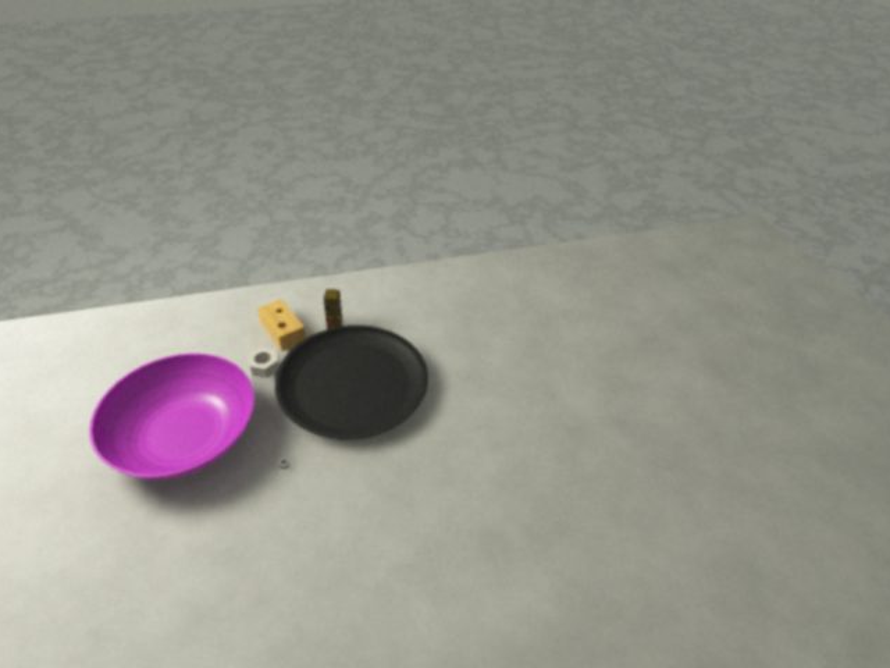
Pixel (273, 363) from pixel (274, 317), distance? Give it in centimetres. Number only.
7.2
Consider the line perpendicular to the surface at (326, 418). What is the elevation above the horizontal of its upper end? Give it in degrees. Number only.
88
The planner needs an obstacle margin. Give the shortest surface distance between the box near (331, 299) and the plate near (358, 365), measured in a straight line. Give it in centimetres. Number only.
0.6
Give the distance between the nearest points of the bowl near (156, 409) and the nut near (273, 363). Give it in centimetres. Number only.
2.8
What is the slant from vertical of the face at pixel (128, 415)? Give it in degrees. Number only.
52
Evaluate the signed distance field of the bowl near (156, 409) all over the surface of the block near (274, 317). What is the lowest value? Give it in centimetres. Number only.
7.3
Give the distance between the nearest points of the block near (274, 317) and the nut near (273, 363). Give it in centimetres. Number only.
1.4
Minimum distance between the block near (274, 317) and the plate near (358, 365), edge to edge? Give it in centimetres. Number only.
0.9
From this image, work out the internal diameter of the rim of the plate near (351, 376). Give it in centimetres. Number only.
16.8
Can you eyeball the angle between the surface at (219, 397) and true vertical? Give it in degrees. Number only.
60
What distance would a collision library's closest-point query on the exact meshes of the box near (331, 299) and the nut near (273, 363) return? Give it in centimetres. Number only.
7.6
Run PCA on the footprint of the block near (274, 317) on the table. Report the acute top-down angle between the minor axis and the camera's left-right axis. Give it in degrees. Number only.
39
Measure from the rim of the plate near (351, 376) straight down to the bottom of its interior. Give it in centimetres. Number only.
1.2
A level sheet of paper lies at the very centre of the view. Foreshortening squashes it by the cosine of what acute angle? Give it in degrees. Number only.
47
